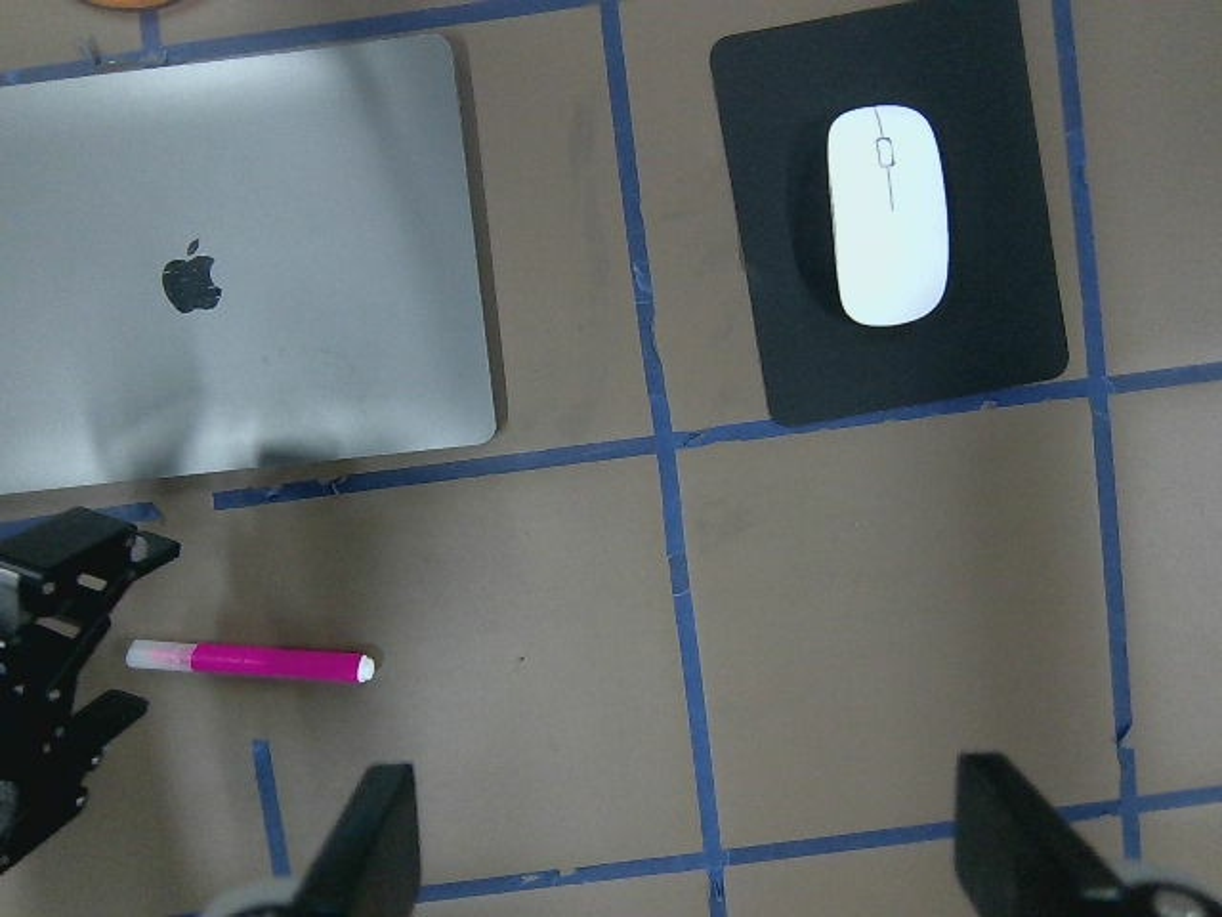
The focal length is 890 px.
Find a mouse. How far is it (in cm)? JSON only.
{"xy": [884, 161], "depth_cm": 45.1}
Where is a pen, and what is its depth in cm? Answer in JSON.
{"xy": [146, 654], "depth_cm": 48.9}
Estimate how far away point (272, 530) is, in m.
0.491
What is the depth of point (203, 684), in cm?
49.9
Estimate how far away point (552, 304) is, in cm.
47.9
